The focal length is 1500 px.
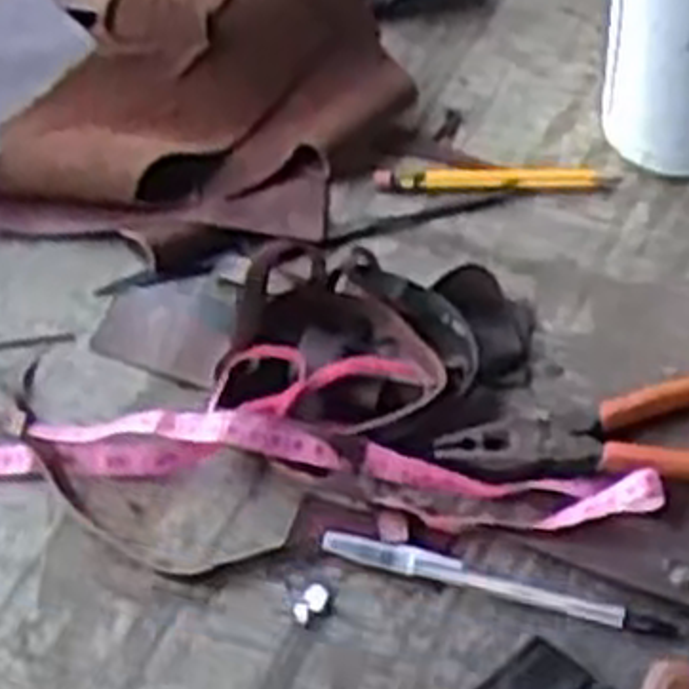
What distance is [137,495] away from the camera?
0.678m

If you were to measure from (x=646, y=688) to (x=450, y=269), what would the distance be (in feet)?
0.814

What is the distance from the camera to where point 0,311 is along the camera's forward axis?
769 mm

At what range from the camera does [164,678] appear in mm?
617

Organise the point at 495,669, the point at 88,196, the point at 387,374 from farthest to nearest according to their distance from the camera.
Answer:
the point at 88,196 > the point at 387,374 > the point at 495,669

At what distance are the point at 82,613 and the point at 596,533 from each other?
0.736 ft

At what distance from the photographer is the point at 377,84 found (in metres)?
0.840

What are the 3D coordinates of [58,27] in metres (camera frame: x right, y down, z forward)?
(-0.162, -0.178, 0.885)

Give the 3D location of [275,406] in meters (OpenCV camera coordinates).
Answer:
(-0.031, 0.028, 0.678)

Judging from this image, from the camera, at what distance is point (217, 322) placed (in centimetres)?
74.0

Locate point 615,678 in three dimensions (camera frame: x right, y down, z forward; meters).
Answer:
(0.113, 0.138, 0.607)

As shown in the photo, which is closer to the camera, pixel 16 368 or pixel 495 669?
pixel 495 669

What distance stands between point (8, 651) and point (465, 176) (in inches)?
13.67

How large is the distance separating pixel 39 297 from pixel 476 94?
270mm

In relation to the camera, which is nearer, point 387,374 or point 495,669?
point 495,669

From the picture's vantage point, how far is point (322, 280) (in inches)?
29.27

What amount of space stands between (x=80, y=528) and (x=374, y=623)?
140 mm

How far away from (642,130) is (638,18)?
0.184 feet

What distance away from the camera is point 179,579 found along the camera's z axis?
0.646 metres

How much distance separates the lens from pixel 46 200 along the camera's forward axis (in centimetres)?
80.7

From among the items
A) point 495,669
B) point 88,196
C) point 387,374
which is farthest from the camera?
point 88,196

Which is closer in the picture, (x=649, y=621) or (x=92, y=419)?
(x=649, y=621)

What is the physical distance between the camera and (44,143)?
80.3 cm
